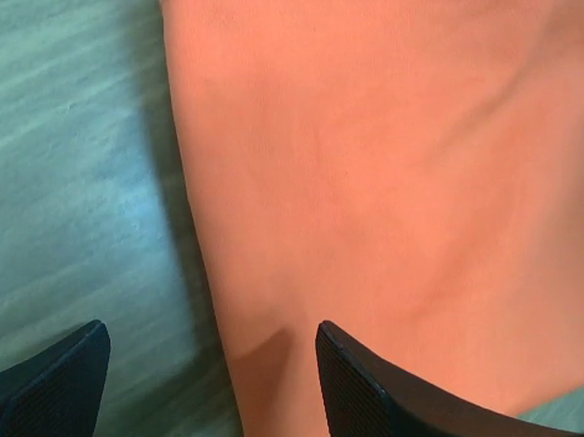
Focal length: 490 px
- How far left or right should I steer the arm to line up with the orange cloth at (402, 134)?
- 0.072 meters right.
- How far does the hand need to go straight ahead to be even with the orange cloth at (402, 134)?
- 0.076 meters.
